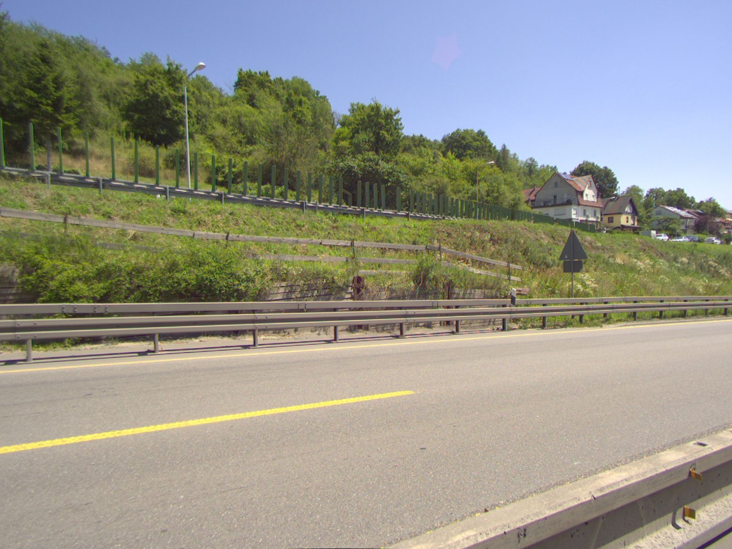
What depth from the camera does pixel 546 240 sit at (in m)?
30.2

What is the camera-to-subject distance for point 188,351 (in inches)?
323

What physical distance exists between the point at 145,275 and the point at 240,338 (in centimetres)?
246

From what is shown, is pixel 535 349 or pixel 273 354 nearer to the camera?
pixel 273 354

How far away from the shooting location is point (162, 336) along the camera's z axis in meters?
9.82

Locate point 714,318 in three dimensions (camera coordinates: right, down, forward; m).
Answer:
(13.39, 1.64, 18.02)

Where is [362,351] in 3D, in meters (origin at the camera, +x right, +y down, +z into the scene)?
(-0.09, 1.46, 8.87)

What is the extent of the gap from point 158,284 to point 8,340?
113 inches

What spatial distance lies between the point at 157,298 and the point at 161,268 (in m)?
0.68

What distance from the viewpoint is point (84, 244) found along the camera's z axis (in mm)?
9293

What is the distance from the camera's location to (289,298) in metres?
9.85

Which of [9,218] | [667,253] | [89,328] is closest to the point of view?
[89,328]

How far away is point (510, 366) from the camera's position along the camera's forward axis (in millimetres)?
7729

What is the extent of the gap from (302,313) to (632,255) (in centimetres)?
3535

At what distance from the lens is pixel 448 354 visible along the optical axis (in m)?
8.54

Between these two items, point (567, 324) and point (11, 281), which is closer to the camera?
point (11, 281)

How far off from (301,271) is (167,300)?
3.55 m

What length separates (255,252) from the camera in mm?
11542

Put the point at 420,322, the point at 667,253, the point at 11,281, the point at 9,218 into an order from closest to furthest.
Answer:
the point at 11,281 → the point at 9,218 → the point at 420,322 → the point at 667,253

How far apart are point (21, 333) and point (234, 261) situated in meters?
4.80

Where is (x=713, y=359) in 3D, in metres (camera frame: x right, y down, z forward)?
(6.59, 1.56, 8.92)

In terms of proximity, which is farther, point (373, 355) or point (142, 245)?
point (142, 245)

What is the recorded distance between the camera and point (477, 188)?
53532 mm
